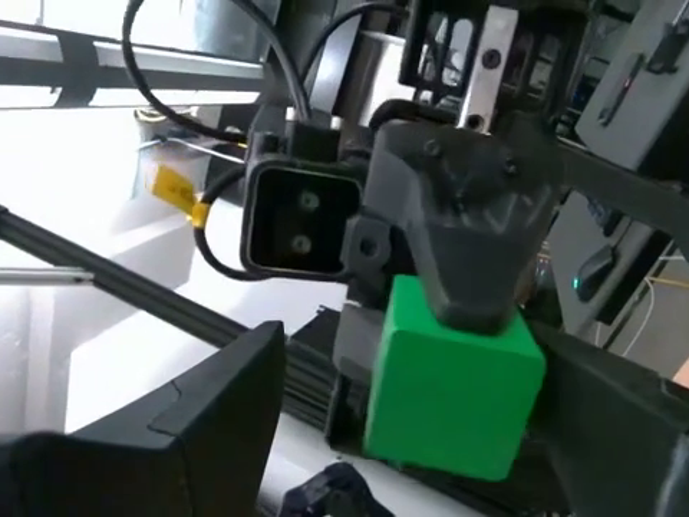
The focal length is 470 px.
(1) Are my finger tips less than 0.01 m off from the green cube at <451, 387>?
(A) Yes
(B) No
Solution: (B) No
